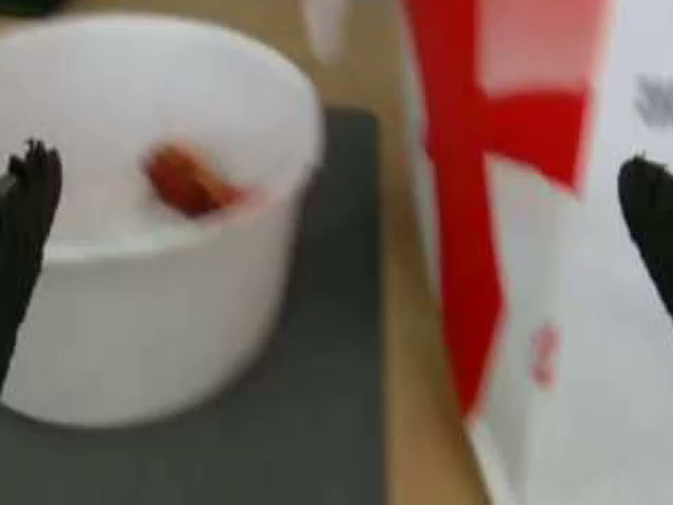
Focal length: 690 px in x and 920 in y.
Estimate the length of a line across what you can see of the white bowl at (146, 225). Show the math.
Actual size ~ 22.8 cm
Edges: (24, 28), (239, 373)
Size in pixels = sqrt((239 - 24)**2 + (373 - 28)**2) = 407 px
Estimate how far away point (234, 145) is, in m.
0.476
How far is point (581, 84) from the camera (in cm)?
25.1
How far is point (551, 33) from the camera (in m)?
0.255
